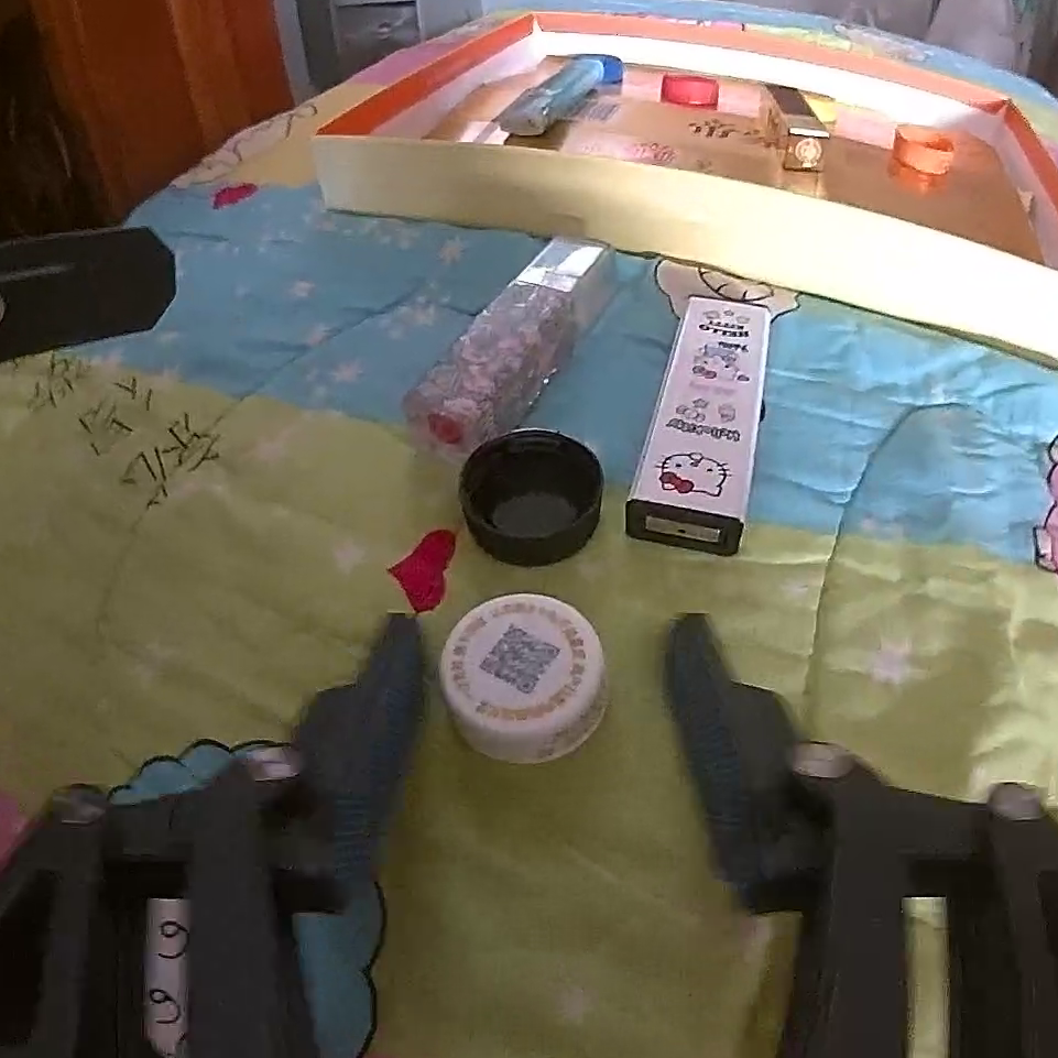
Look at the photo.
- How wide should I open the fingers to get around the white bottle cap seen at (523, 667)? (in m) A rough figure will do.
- 0.03 m
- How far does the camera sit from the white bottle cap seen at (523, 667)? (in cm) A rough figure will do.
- 11 cm
